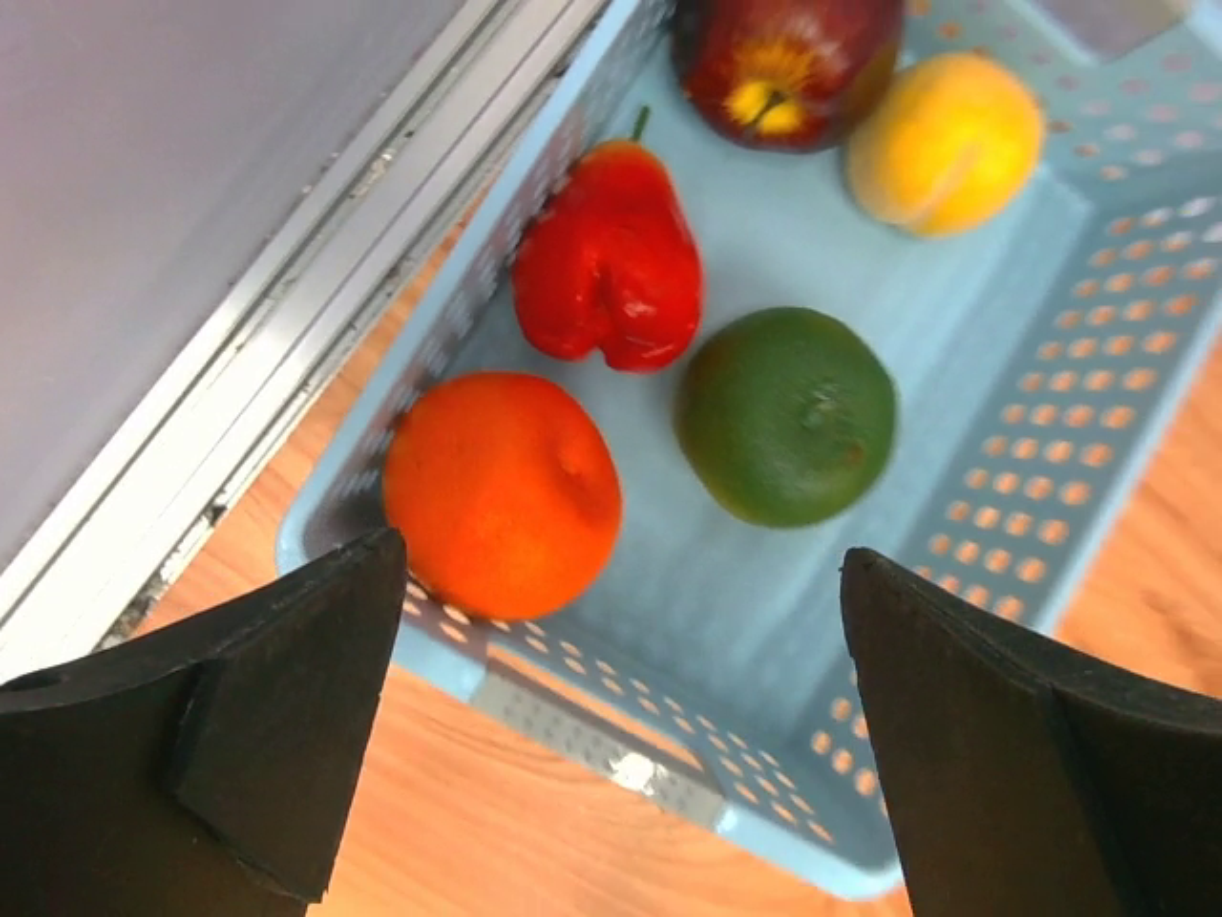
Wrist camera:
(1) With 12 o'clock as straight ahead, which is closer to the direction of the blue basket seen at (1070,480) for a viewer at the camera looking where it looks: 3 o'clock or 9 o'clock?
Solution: 3 o'clock.
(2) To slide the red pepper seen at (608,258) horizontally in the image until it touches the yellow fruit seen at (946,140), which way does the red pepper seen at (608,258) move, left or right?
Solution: Right.
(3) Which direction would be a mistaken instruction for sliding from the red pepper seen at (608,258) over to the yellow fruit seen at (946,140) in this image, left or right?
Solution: Left.
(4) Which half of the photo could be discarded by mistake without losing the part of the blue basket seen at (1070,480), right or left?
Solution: Left.
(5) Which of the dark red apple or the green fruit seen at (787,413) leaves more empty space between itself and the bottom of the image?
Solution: The dark red apple.
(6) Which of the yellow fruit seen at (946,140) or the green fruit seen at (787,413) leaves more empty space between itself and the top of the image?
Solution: The green fruit.
